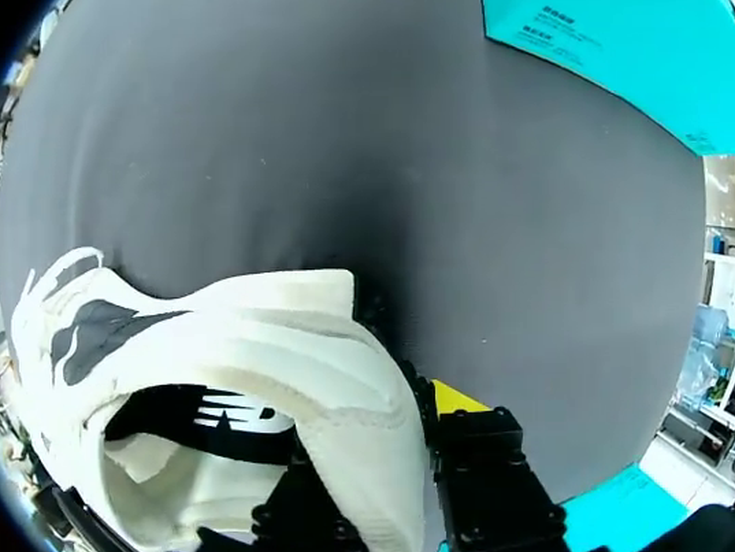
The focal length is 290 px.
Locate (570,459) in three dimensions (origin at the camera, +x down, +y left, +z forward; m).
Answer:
(0.178, -0.184, 0.181)

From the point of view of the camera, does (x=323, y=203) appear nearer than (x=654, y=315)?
Yes

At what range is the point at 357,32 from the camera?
0.396 feet

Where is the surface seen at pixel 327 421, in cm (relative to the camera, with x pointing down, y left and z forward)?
(3.5, 1.1, 6.3)

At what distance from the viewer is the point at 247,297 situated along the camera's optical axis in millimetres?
126

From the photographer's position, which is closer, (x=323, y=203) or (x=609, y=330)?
(x=323, y=203)

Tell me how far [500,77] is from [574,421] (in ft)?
0.86

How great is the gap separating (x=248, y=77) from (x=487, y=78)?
13.7 cm

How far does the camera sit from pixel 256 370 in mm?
68

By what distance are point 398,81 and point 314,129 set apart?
0.170 ft

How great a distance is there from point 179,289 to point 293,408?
12.0 cm

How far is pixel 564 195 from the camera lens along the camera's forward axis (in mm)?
140

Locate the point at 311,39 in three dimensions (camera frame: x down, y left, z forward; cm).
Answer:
(-13.3, 3.8, 12.1)

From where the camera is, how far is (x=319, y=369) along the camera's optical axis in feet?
0.24

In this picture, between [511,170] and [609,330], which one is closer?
[511,170]

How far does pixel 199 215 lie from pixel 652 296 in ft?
1.12

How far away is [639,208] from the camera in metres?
0.14

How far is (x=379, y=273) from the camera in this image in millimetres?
144

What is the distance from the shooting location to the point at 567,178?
13.9 centimetres

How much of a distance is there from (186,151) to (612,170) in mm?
275

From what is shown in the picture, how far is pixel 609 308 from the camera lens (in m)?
0.15
